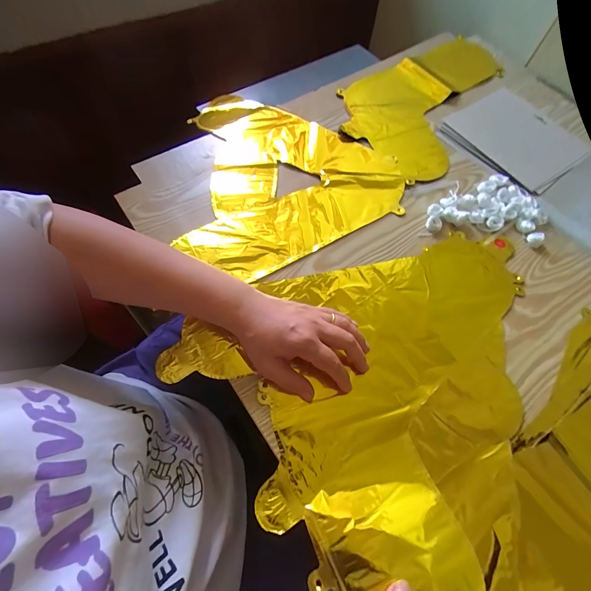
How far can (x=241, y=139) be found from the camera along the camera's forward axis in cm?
49.7

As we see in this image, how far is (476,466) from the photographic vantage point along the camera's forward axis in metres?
0.29

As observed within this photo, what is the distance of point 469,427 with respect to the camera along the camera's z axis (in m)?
0.31

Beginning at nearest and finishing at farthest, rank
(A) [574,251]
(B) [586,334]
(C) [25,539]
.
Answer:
(C) [25,539] < (B) [586,334] < (A) [574,251]

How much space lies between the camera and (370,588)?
0.757 feet

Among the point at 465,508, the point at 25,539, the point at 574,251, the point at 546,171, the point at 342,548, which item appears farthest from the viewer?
the point at 546,171

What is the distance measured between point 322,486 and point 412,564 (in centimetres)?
8.7

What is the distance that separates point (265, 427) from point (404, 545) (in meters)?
0.15

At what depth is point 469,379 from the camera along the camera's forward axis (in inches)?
13.12

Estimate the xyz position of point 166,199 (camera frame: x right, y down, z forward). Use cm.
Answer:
(-18.4, -13.7, 42.5)

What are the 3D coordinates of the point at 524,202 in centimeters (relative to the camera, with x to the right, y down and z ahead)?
(34.8, -14.2, 45.1)

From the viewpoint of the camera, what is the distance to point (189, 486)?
1.036 feet

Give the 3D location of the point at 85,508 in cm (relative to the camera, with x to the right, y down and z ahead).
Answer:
(-13.1, 13.3, 18.5)

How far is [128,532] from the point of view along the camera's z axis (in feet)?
0.69

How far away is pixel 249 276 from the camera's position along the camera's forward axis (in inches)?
14.69

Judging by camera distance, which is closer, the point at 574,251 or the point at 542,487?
the point at 542,487

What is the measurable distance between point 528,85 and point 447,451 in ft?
2.38

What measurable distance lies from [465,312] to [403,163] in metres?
0.27

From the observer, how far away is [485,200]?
440 mm

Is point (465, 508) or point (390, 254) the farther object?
point (390, 254)

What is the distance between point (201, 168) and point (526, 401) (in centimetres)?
52.9

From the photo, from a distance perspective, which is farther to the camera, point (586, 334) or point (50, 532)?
point (586, 334)

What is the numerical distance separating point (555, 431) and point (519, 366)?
0.231 feet
